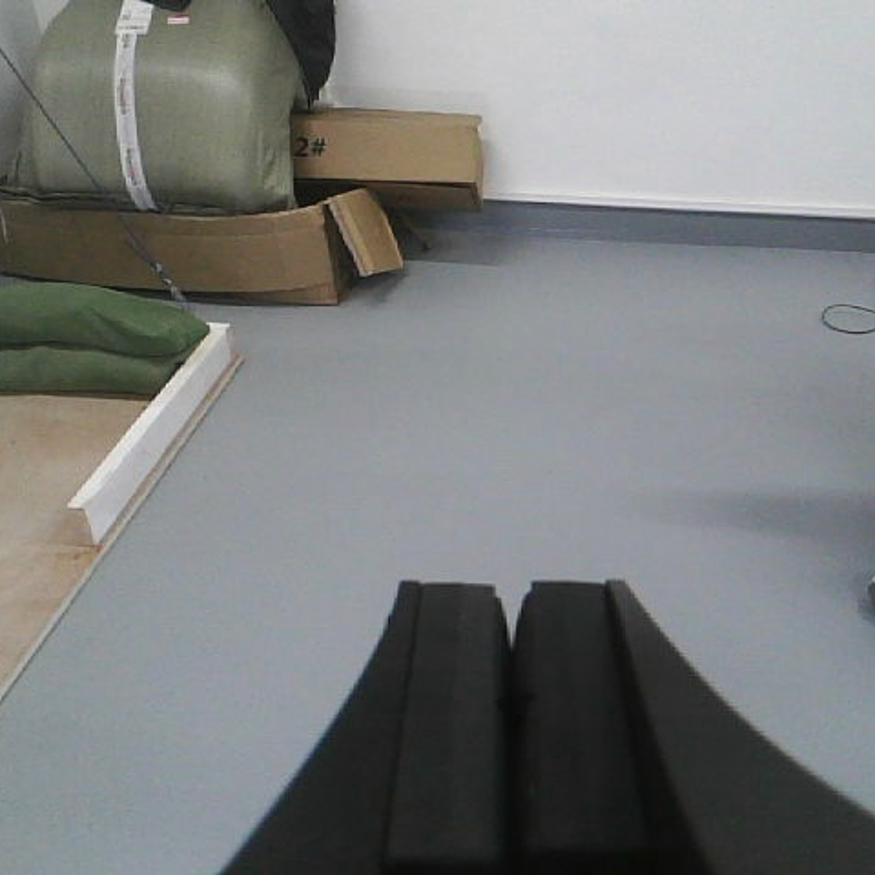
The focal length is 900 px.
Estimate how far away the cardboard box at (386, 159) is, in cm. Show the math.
Real size ~ 24.6 cm
Edge pixels: (385, 204), (389, 111)
Size in pixels = sqrt((389 - 385)**2 + (204 - 111)**2) = 93 px
Distance = focal length * real size / size in pixels = 900 * 24.6 / 93 = 238.1 cm
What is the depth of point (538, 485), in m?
1.691
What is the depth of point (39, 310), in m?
1.853
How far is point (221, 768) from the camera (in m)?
1.164
